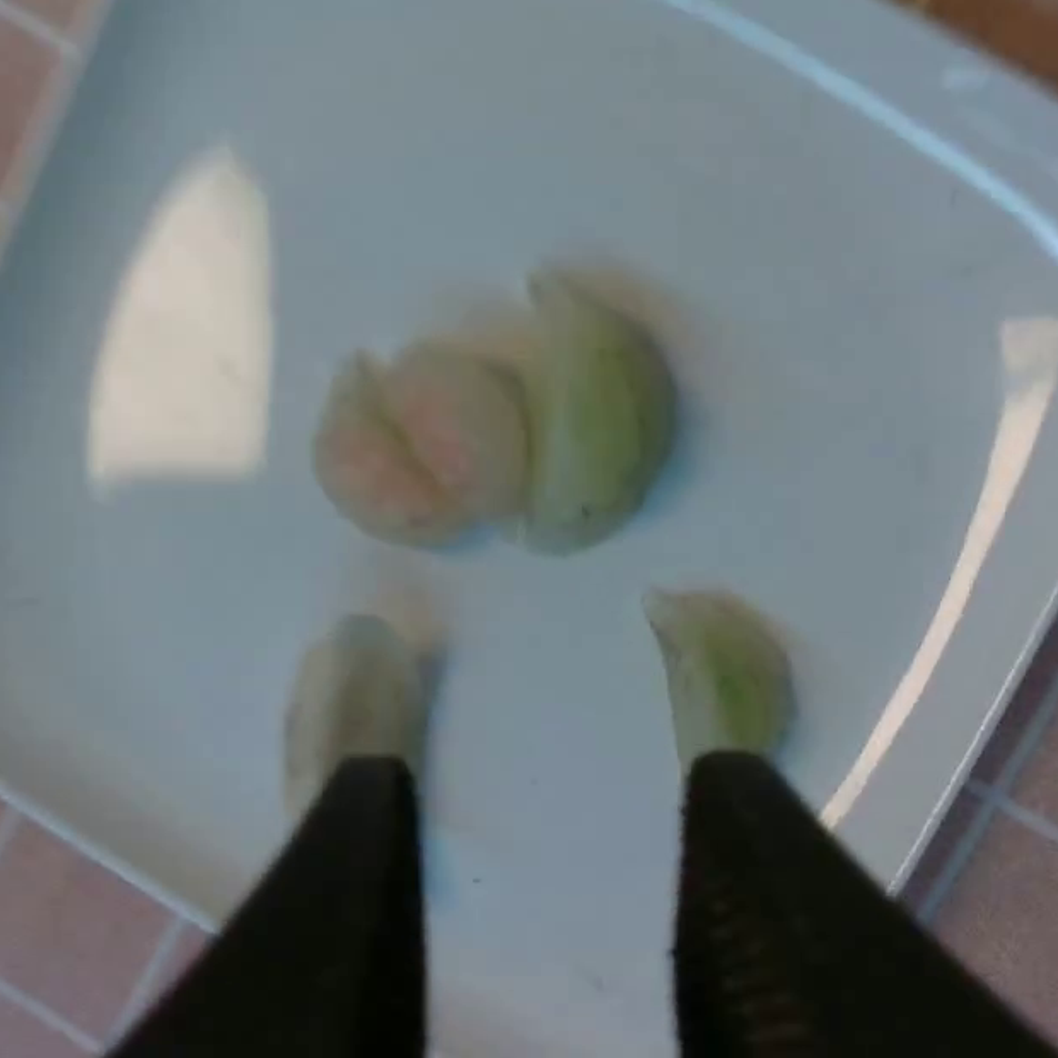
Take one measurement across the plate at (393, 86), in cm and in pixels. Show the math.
Real size ≈ 24.8 cm
Edges: (30, 197), (1003, 705)
Size in pixels = √((1003 − 30)² + (705 − 197)²) = 1098 px
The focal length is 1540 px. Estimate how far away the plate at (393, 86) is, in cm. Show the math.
Distance = focal length × real size / size in pixels = 1540 × 24.8 / 1098 = 34.8 cm
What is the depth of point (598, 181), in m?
0.347
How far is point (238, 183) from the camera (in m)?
0.359
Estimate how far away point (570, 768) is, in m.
0.353
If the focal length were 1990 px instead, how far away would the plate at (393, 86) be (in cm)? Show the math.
Distance = focal length × real size / size in pixels = 1990 × 24.8 / 1098 = 44.9 cm
